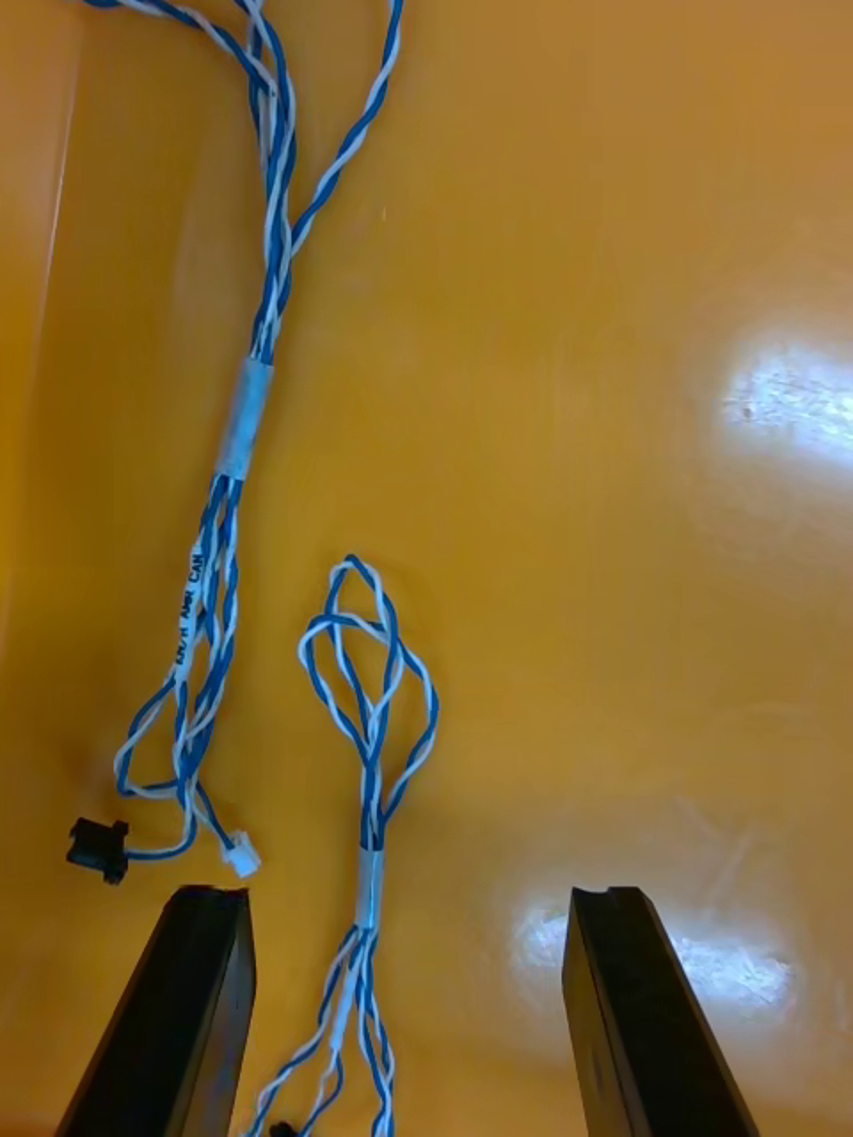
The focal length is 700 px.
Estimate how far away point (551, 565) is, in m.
0.128
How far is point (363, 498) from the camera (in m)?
0.124
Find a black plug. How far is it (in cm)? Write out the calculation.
Location: (100, 846)
Endpoints: (68, 849), (127, 854)
Apparent size = sqrt((127 - 68)^2 + (854 - 849)^2) = 59 px
Real size: about 1.0 cm
Distance from the camera = focal length * real size / apparent size = 700 * 1.0 / 59 = 11.9 cm
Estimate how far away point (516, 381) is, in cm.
11.9
